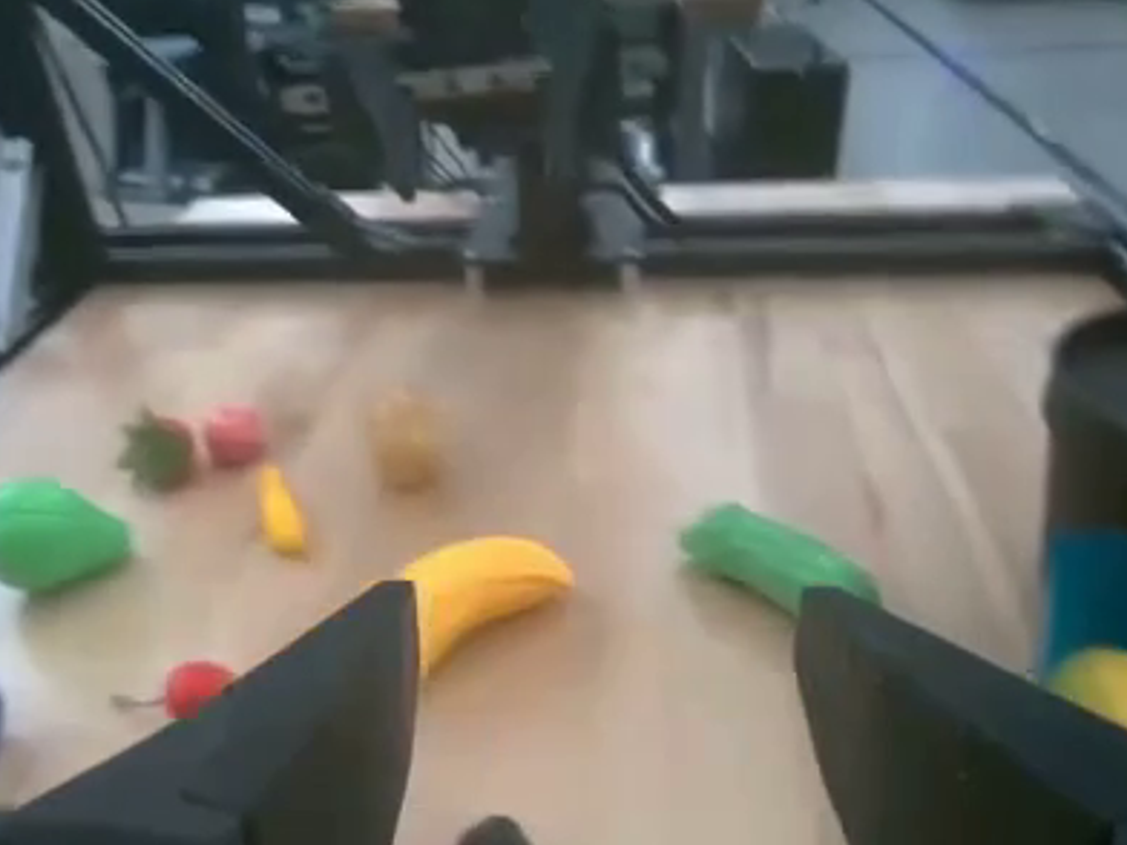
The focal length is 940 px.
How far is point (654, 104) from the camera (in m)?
0.43
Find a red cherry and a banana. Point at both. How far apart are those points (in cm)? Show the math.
Red cherry: at (191, 676), depth ≈ 34.0 cm
Banana: at (484, 576), depth ≈ 36.6 cm
Difference in the image plane ≈ 11.2 cm
Depth difference = 36.6 - 34.0 = 2.6 cm
Distance = √(difference in the image plane² + depth difference²) = √(11.2² + 2.6²) = 11.5 cm
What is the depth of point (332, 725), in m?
0.07
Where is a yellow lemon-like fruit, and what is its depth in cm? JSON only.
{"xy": [1111, 682], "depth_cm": 28.5}
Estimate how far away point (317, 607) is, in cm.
40.0
